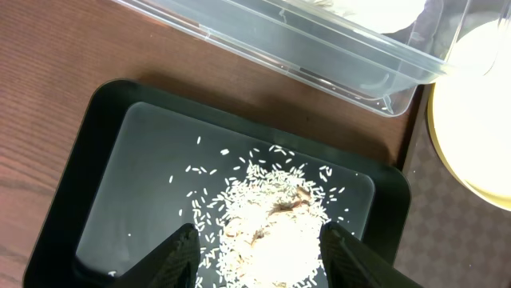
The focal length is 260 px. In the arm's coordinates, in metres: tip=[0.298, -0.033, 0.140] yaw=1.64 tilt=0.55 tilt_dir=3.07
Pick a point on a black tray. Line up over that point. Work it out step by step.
Black tray: pixel (128, 143)
Where the gripper would land: (243, 194)
Gap right in the image ≈ -0.106 m
Gap up in the image ≈ 0.046 m
Image right, in the arm's axes = (cos(yaw), sin(yaw)) = (cos(1.64), sin(1.64)) = (-0.069, 0.998)
Image up, in the arm's axes = (-sin(yaw), cos(yaw)) = (-0.998, -0.069)
Move = gap right * image right + gap up * image up = -0.106 * (-0.069, 0.998) + 0.046 * (-0.998, -0.069) = (-0.039, -0.109) m
New position = tip + move = (0.298, -0.033) + (-0.039, -0.109) = (0.259, -0.142) m
Length of the move = sqrt((-0.039)^2 + (-0.109)^2) = 0.116 m
Lined up to begin with (within 0.02 m)? 0.116 >= 0.02, so no
